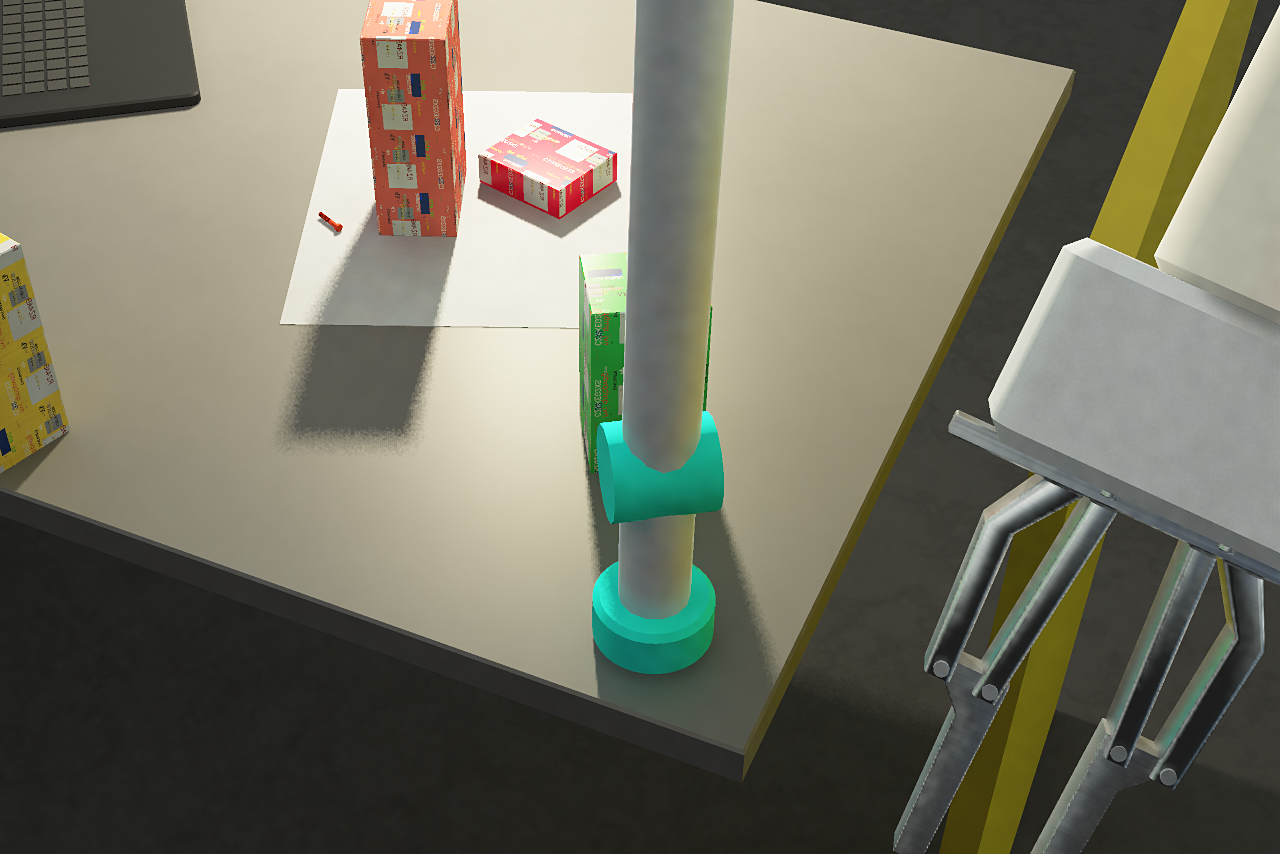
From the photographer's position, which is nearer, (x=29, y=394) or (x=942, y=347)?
(x=29, y=394)

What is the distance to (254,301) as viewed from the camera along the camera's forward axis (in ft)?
4.185

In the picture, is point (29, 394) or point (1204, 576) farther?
point (29, 394)

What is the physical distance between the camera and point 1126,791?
6.616 feet

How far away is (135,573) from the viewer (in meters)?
2.250

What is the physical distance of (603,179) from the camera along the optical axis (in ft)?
4.567

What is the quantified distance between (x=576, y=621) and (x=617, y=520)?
0.436 ft

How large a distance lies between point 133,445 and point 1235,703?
1501 millimetres

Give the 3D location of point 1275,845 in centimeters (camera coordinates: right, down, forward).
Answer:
(73.9, 48.6, 196.3)

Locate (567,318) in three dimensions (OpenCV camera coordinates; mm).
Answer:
(-54, -81, 1267)

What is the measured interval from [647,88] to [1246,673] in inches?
15.68

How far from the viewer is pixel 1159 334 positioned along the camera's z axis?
0.441m

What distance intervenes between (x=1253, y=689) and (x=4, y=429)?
1.611m

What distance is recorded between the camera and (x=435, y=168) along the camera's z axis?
4.268ft

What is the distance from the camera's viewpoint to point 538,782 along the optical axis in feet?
6.587

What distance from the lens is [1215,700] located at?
469 millimetres

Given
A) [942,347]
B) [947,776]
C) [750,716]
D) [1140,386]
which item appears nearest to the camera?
[1140,386]

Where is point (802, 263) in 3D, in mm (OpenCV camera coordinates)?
(128, -129, 1328)

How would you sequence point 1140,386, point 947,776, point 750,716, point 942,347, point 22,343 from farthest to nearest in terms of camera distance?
point 942,347, point 22,343, point 750,716, point 947,776, point 1140,386

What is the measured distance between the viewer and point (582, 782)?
6.592 feet

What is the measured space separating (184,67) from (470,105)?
0.261 metres

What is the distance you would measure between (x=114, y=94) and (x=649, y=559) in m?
0.783

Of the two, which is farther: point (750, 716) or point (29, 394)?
point (29, 394)
